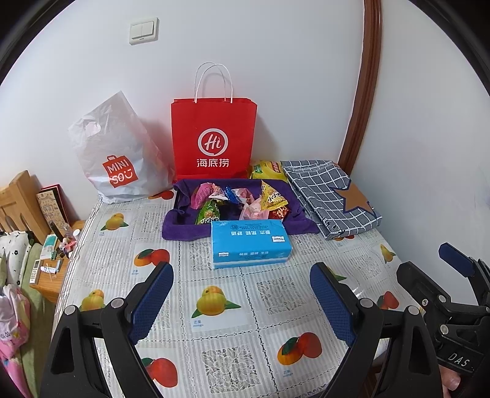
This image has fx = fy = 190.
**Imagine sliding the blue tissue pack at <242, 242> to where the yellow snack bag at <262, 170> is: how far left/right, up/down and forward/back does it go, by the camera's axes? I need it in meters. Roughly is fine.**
0.07 metres right, 0.20 metres up, 0.27 metres forward

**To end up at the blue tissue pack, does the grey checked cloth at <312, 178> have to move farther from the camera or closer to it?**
closer

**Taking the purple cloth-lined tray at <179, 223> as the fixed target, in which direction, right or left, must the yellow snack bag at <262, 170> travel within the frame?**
left

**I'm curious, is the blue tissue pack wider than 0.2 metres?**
no

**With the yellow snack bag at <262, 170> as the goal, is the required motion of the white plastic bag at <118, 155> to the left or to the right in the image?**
right

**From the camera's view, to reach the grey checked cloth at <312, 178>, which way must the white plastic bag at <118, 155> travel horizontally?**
right

